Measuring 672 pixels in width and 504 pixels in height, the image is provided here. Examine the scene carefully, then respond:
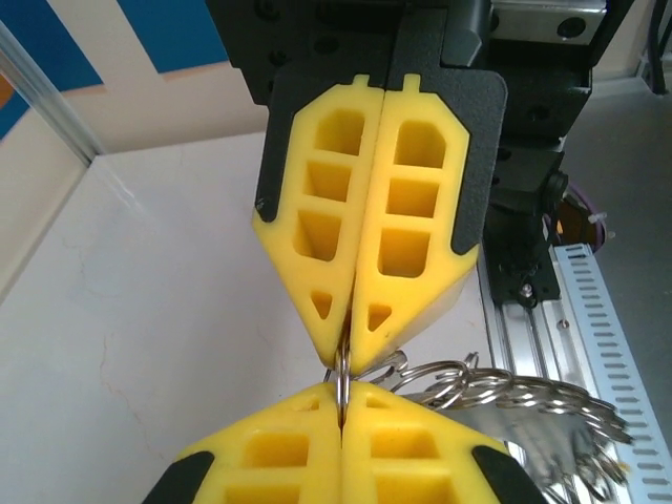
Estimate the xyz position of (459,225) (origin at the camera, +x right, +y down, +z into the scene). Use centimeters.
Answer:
(2.6, -0.6, 8.8)

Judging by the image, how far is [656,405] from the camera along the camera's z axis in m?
0.369

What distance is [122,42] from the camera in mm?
681

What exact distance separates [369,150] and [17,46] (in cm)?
87.6

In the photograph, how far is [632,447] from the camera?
0.352 meters

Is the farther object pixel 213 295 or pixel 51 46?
pixel 51 46

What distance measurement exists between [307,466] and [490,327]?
424 millimetres

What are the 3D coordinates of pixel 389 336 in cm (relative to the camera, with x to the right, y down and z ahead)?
(1.1, 1.8, 8.9)

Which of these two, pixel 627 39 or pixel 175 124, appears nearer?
pixel 627 39

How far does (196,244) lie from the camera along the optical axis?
0.620 metres

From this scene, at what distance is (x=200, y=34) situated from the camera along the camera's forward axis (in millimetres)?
659

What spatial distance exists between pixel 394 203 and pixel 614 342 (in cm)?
42.2

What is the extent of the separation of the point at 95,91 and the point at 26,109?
121 mm

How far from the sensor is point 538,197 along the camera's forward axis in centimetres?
39.9

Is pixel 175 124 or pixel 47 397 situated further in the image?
pixel 175 124

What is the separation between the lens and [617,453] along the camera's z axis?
352 mm

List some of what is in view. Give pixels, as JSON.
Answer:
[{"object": "thin silvery wire keyring", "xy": [341, 370]}]

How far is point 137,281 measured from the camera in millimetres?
600
